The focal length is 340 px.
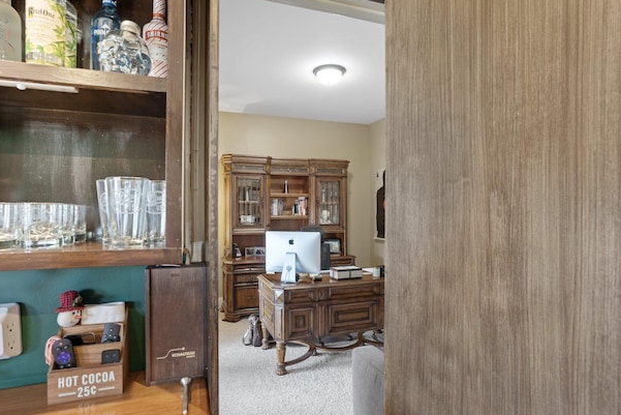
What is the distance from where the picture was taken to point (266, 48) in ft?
9.75

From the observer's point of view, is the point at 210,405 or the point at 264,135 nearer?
the point at 210,405

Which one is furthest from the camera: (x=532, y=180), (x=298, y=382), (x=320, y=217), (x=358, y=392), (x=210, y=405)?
(x=320, y=217)

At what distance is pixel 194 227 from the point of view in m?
1.20

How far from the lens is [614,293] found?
0.49 metres

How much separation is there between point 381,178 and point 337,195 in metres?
0.75

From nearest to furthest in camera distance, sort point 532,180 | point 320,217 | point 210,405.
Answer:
1. point 532,180
2. point 210,405
3. point 320,217

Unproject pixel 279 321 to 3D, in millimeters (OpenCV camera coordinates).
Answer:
(-264, 962, 2867)

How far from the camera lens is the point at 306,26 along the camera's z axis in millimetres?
2629

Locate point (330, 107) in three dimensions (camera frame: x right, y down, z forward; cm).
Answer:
(26, -136, 464)

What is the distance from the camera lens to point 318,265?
3196 mm

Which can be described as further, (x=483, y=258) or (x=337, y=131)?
(x=337, y=131)

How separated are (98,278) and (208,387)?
466mm

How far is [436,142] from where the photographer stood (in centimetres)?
82

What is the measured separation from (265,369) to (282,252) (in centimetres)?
105

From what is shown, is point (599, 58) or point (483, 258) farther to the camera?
point (483, 258)

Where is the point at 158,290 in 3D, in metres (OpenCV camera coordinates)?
(-0.43, 0.23, 0.94)

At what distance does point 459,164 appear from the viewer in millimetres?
755

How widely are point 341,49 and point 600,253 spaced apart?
9.57ft

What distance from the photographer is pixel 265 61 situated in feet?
10.6

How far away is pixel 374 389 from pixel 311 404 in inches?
33.1

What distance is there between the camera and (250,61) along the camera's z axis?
3227 mm

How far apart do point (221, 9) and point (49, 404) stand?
95.4 inches
